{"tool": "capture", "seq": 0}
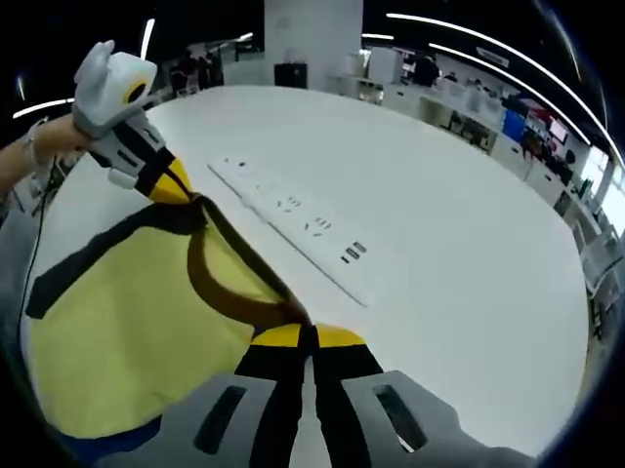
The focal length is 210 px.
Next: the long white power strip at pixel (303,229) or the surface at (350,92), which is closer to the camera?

long white power strip at pixel (303,229)

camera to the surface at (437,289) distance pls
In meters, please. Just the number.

0.145

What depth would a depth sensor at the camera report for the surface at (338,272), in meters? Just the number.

0.160

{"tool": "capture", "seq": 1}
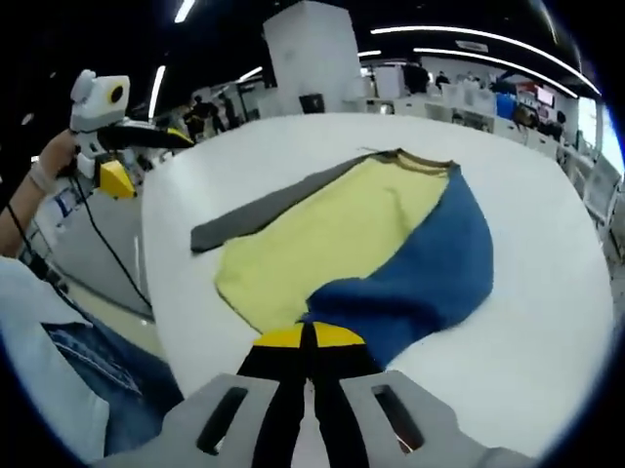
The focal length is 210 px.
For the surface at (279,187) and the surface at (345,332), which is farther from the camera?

surface at (279,187)

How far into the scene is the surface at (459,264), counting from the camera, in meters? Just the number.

0.155

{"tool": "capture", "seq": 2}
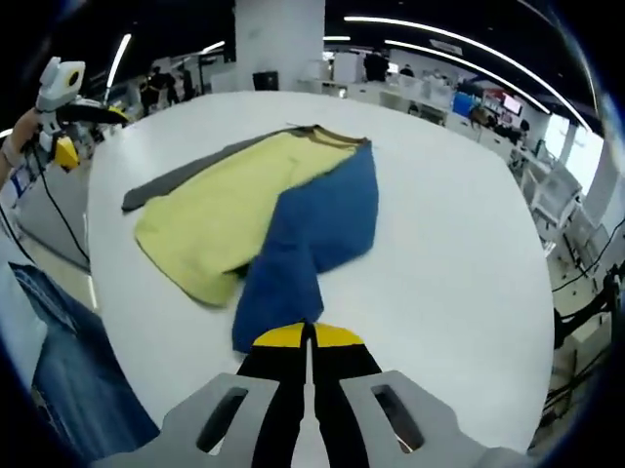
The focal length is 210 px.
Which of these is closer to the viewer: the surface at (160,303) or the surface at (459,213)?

surface at (160,303)

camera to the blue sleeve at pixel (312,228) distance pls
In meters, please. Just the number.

0.204

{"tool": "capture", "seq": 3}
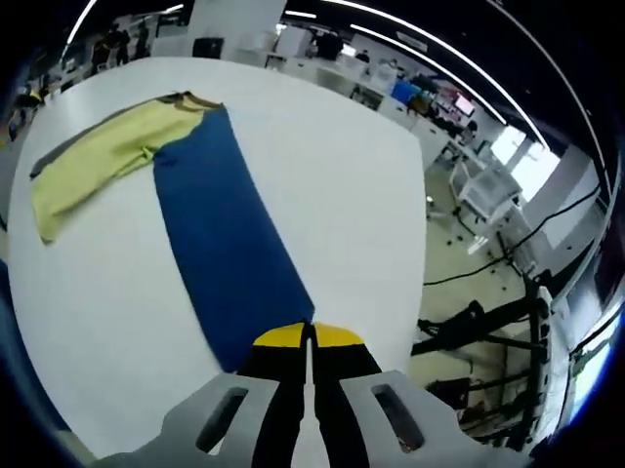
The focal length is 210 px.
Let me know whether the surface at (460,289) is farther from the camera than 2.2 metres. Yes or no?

no

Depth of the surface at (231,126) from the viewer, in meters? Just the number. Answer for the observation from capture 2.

0.546

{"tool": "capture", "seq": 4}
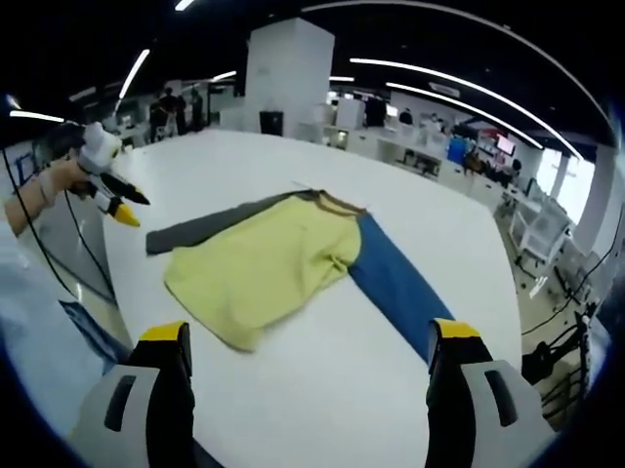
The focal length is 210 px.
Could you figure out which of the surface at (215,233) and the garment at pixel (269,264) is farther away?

surface at (215,233)

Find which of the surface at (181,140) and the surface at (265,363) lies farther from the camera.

surface at (181,140)

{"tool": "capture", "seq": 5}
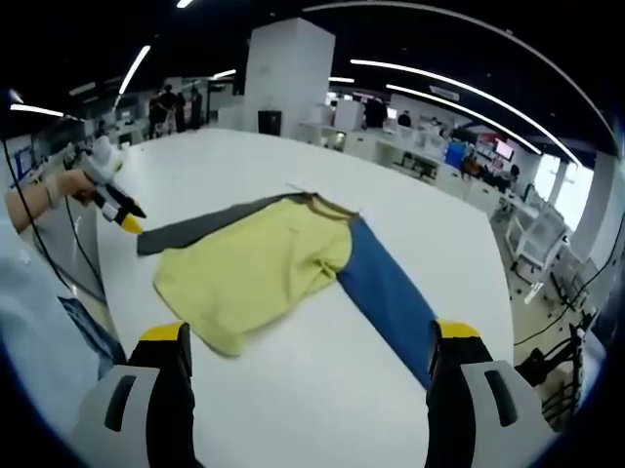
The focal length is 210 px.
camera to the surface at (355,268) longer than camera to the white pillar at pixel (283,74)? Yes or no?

no

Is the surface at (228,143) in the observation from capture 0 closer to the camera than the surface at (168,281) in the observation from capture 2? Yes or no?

no

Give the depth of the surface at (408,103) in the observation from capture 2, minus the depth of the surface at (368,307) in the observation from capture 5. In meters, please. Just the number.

3.064

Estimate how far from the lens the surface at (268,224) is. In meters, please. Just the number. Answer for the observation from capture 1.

0.301

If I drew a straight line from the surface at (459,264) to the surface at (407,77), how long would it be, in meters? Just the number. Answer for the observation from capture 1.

4.740

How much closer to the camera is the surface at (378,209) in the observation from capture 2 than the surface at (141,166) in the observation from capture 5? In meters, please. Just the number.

0.473

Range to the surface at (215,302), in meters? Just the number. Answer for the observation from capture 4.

0.258

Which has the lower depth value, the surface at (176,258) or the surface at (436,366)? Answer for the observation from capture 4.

surface at (436,366)

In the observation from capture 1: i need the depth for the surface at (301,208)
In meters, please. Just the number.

0.302

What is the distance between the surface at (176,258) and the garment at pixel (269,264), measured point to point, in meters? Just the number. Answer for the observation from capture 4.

0.176

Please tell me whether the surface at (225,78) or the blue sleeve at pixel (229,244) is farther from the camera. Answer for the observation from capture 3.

surface at (225,78)

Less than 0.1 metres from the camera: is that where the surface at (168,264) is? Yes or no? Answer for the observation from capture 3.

no

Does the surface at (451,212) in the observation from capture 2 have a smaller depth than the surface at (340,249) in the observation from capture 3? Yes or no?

no

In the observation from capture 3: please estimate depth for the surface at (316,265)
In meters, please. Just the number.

0.211

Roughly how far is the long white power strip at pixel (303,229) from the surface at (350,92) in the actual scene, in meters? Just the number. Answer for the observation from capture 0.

2.775

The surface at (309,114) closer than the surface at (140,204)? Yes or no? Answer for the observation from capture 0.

no

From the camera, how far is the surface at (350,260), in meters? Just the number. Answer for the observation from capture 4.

0.347

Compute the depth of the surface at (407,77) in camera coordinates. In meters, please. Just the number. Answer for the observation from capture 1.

2.990

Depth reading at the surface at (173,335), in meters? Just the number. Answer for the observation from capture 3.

0.125

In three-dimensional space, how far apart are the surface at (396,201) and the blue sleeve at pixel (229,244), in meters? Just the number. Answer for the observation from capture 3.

0.282

